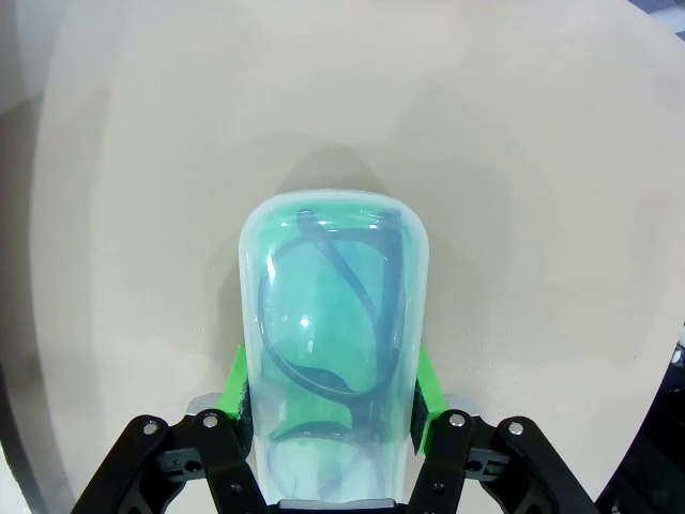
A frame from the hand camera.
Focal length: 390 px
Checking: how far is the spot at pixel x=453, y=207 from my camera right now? 14.0 cm.
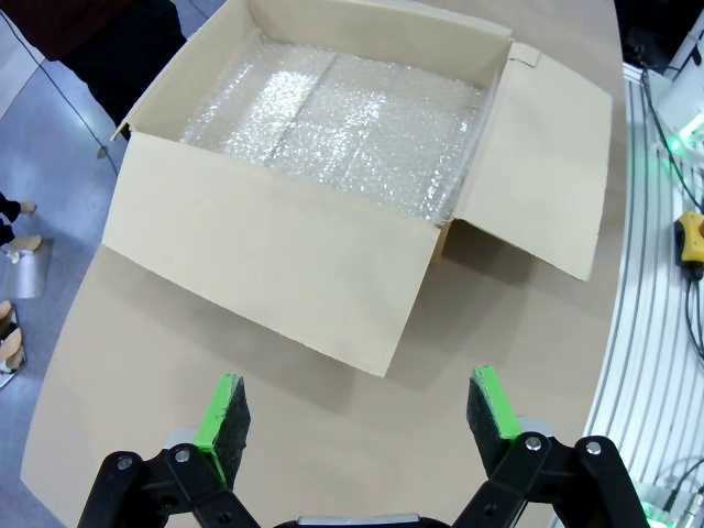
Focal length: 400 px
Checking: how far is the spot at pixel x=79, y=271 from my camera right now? 154.5 cm.
